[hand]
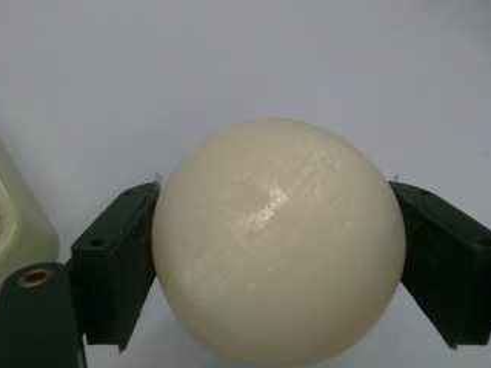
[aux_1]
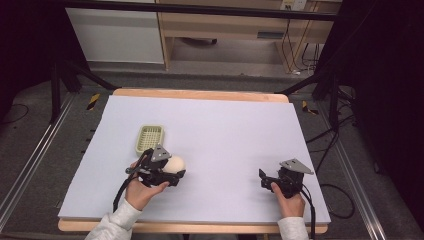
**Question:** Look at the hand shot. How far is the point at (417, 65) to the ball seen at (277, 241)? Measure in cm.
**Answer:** 23

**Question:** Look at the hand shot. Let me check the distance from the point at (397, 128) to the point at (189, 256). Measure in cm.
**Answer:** 18

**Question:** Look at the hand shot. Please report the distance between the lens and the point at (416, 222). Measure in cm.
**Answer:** 8

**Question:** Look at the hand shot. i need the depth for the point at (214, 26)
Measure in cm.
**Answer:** 26

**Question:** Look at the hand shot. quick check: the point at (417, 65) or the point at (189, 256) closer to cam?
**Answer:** point at (189, 256)

